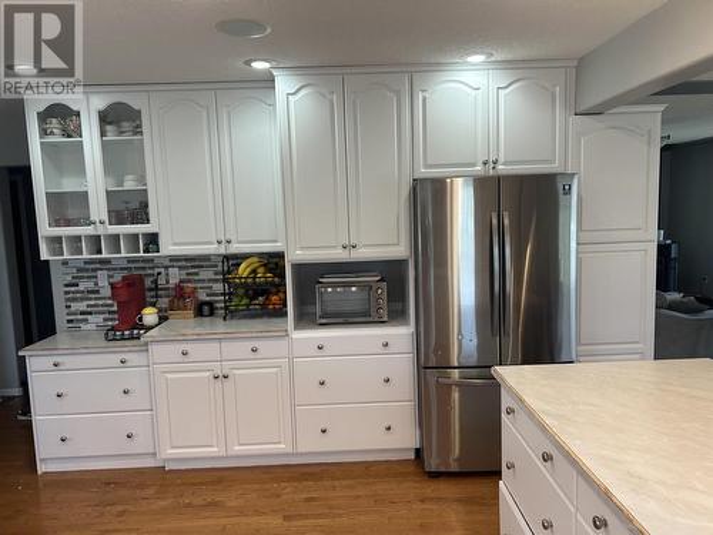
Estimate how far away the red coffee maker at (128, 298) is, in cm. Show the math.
Edges: (126, 274), (132, 328)
True size ≈ 36.6 cm
Size in the image = sqrt((132 - 126)^2 + (328 - 274)^2) = 54 px
Focal length ≈ 480 px
Distance = focal length * true size / size in the image = 480 * 36.6 / 54 = 325.3 cm
